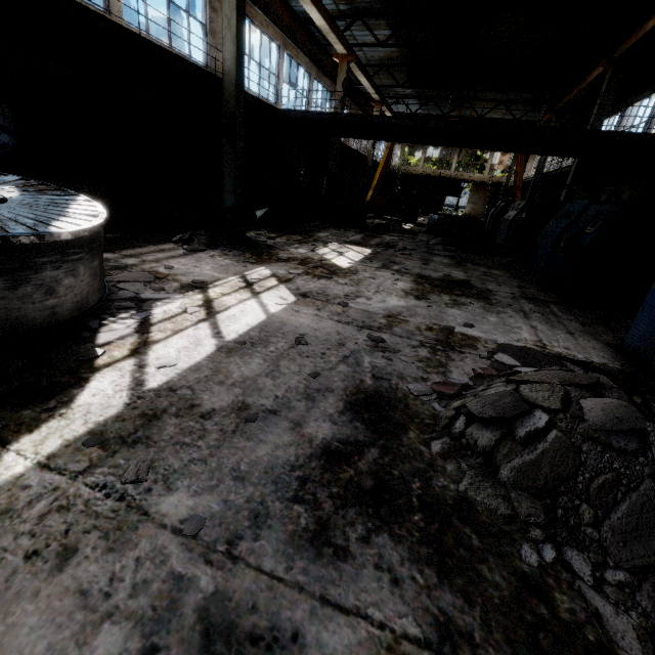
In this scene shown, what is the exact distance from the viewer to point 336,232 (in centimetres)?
1133

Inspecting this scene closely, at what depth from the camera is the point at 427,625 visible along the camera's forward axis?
1.24 meters

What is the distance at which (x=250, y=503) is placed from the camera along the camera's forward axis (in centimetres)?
162

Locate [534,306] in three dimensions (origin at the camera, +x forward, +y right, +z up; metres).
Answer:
(5.60, 3.54, 0.36)

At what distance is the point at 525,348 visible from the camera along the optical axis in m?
3.84

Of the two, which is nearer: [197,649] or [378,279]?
[197,649]

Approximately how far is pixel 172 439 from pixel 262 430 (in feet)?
1.72

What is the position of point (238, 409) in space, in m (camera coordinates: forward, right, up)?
(2.24, -0.61, -0.56)

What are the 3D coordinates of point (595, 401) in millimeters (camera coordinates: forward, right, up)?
(2023, 1654, -458)

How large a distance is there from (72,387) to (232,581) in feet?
5.84

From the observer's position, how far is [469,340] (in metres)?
3.87

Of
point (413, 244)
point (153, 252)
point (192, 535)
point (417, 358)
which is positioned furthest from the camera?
point (413, 244)

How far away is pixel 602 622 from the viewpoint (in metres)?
1.32

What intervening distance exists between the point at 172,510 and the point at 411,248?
371 inches

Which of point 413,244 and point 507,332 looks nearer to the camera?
point 507,332

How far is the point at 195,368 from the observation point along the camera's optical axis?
2639 millimetres

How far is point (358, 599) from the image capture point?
129 cm

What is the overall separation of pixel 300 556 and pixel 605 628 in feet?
4.07

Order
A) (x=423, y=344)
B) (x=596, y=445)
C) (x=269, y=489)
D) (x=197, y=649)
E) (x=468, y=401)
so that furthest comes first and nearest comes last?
(x=423, y=344), (x=468, y=401), (x=596, y=445), (x=269, y=489), (x=197, y=649)

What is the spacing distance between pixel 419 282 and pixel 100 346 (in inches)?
200

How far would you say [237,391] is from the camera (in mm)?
2432

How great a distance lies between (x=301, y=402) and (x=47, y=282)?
2.33 meters
